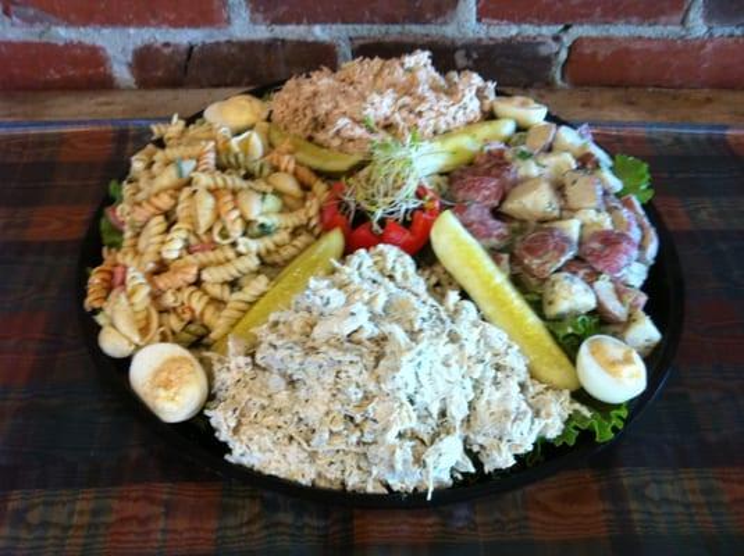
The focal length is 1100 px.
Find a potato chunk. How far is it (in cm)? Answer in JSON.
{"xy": [533, 200], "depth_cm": 72.8}
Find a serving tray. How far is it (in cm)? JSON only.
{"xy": [470, 488], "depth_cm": 62.3}
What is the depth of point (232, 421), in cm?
63.6
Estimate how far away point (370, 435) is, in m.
0.622
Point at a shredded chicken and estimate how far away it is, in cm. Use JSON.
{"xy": [381, 385], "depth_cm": 61.7}
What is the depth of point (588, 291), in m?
0.696
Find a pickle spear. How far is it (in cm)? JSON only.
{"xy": [501, 302], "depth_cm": 68.7}
